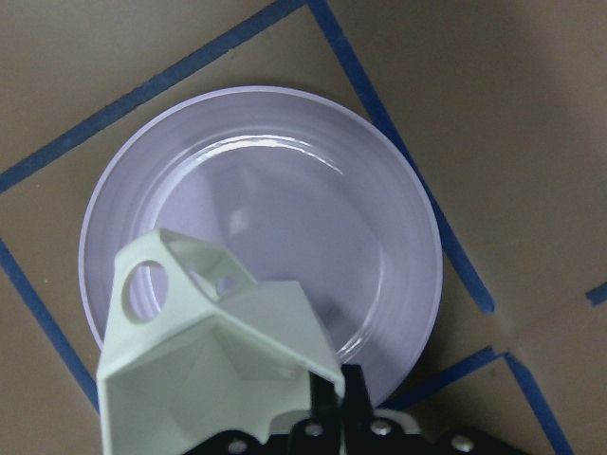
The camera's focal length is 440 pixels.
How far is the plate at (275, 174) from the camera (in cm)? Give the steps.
Physical span ≈ 19.3 cm
Edges: (92, 195), (441, 269)
Span in pixels = √((441 - 92)² + (269 - 195)²) = 357 px
Depth = focal length × physical span / span in pixels = 440 × 19.3 / 357 = 23.8 cm
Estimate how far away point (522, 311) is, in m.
0.266
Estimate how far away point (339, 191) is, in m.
0.255
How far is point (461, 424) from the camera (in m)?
0.275
